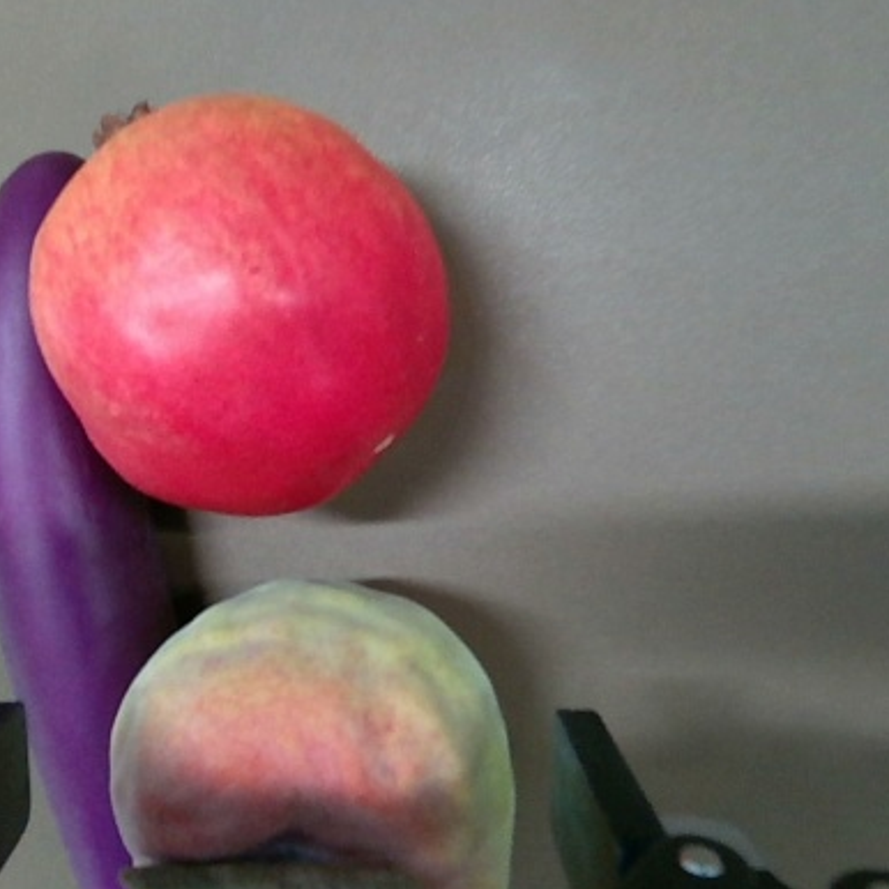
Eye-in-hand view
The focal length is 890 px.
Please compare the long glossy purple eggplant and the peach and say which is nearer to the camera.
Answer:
The peach
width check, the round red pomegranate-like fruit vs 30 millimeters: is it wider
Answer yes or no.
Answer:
Yes
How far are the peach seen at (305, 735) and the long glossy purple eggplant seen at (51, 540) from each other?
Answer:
Around 67 millimeters
